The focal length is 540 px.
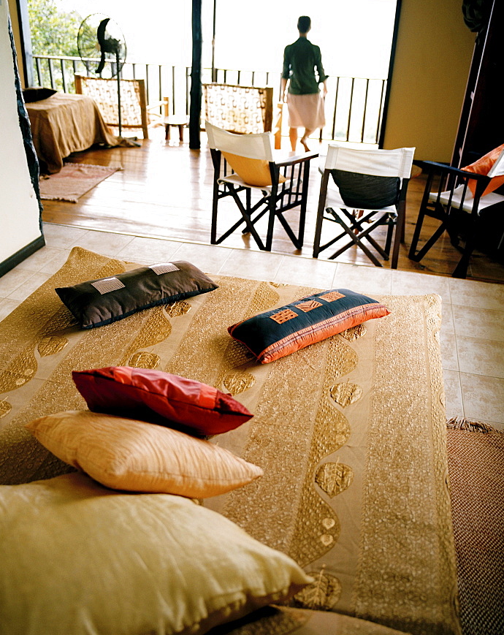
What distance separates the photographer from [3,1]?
2.59 meters

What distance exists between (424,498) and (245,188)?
265cm

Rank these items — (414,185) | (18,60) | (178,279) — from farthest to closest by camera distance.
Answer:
(18,60)
(414,185)
(178,279)

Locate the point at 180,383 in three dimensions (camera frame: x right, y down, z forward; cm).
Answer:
(-17, 15, 127)

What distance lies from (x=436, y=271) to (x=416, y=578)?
2692mm

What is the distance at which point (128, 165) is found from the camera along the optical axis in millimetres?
5509

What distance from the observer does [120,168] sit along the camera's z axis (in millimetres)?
5381

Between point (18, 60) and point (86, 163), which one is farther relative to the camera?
point (18, 60)

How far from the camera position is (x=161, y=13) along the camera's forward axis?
893 cm

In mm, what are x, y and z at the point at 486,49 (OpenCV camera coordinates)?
(1764, -2021, 4032)

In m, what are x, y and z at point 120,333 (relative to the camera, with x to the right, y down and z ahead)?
(-0.45, 0.05, 1.81)

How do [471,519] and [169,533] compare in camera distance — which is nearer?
[169,533]

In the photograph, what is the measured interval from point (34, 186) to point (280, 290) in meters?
1.79

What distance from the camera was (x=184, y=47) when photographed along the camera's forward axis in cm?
908

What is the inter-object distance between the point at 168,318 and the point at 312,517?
0.95 m

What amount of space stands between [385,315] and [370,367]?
32 centimetres

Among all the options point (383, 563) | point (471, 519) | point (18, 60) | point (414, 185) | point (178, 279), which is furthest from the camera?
point (18, 60)

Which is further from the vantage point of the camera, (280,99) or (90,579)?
(280,99)

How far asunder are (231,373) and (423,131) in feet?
16.8

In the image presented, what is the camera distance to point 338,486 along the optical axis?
4.16ft

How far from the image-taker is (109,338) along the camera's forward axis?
69.9 inches

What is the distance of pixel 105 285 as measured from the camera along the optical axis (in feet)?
6.28

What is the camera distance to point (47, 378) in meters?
1.59
